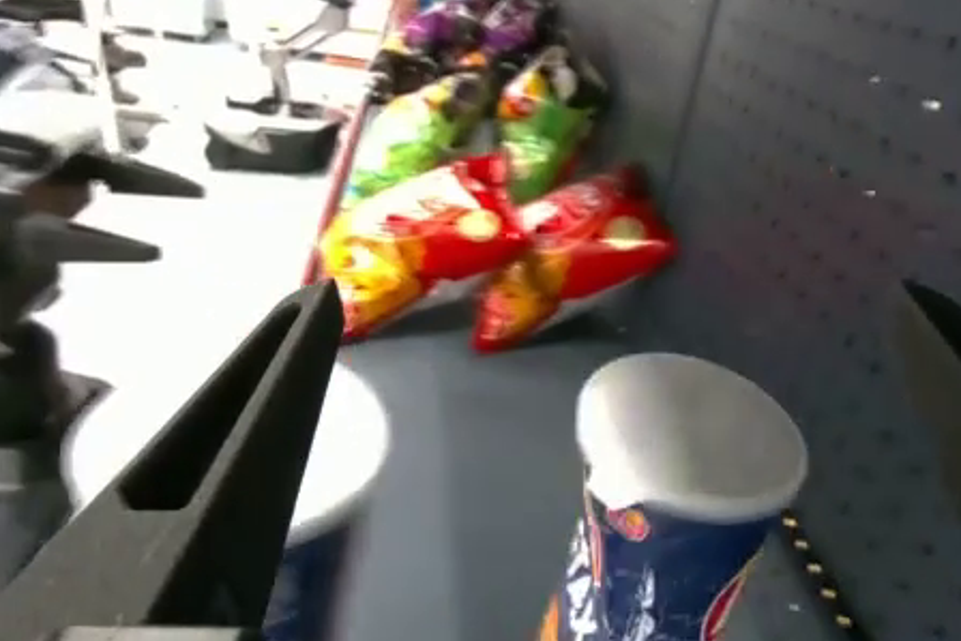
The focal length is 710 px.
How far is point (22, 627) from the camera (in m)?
0.065
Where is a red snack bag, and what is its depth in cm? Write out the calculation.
Pixel: (603, 243)
Edges: (481, 296), (651, 208)
Size in the image = √((651 − 481)² + (296 − 208)²) = 191 px
Real size ≈ 17.6 cm
Distance from the camera = focal length × real size ÷ size in the image = 710 × 17.6 ÷ 191 = 65.4 cm
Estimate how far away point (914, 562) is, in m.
0.330
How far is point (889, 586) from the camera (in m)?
0.342
